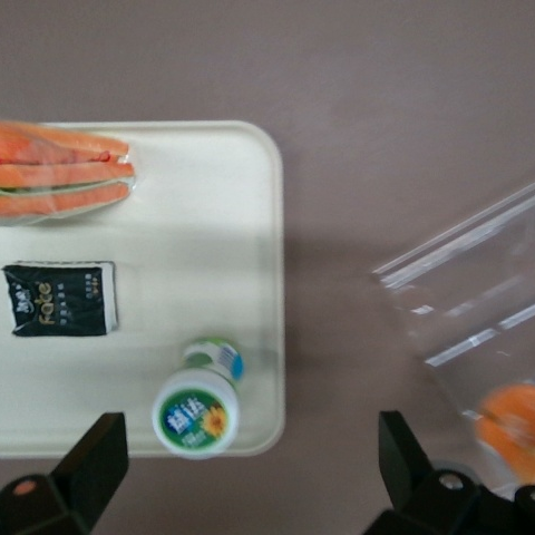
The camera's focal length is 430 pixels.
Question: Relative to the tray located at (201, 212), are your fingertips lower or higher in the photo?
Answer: lower

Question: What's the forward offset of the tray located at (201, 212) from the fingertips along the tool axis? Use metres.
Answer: around 0.19 metres

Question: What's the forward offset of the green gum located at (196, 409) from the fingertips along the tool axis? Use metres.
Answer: around 0.11 metres

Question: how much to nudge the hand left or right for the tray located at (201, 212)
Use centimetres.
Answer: 5 centimetres left

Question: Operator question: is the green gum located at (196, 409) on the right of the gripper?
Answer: no

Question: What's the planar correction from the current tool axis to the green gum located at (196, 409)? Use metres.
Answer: 0.05 metres left and 0.05 metres down

